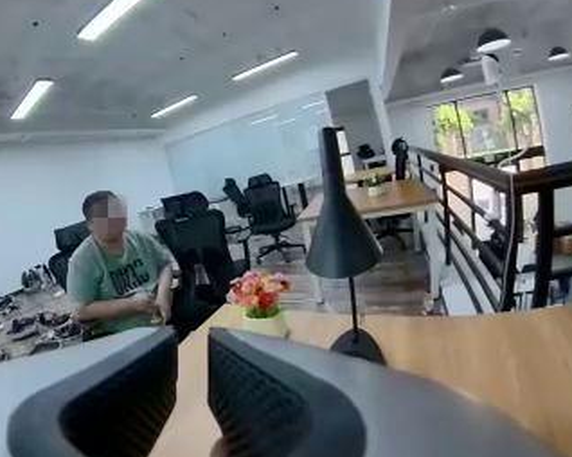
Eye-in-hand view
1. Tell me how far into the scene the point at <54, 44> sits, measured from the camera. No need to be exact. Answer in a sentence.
It's about 7 feet away.
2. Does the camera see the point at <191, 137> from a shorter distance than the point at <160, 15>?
No
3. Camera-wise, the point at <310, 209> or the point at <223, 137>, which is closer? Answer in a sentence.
That's the point at <310, 209>.
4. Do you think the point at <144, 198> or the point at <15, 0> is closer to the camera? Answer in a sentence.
The point at <15, 0> is closest.
